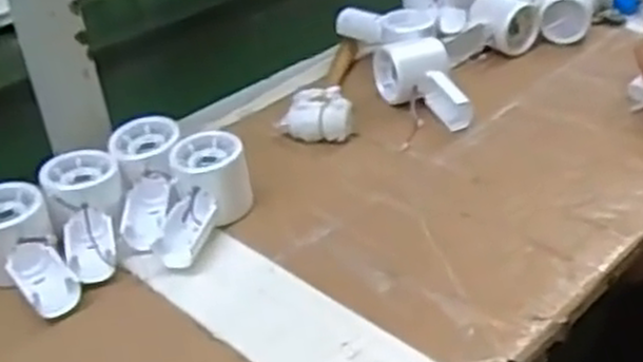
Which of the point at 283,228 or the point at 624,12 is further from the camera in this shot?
the point at 624,12

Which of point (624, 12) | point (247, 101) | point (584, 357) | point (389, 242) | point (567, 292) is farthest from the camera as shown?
point (584, 357)

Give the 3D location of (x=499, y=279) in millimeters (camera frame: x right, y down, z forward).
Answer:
(130, 72, 603)

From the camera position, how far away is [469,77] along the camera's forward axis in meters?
0.859

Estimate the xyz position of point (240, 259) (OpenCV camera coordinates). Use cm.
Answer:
(-6.1, 6.0, 64.1)

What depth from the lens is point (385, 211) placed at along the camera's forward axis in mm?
678

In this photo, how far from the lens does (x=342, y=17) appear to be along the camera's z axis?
918 millimetres

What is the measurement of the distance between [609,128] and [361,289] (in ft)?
1.057

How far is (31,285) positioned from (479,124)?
1.369 feet

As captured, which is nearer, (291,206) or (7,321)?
(7,321)

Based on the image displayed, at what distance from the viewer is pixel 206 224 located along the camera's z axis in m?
0.648

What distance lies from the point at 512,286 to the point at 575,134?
23.1 centimetres

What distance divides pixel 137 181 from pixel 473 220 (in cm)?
27.5

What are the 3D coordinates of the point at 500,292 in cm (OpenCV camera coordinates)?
(12.8, 8.0, 58.8)

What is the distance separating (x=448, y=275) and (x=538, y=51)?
0.401 meters

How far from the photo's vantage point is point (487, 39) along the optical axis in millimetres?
897

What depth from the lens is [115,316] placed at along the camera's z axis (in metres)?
0.601

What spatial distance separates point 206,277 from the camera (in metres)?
0.630

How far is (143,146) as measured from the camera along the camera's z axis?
2.314 feet

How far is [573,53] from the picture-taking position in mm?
905

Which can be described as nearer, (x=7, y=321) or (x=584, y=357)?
(x=7, y=321)

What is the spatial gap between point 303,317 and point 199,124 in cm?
31.0

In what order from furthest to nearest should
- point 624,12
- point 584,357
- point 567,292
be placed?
1. point 584,357
2. point 624,12
3. point 567,292
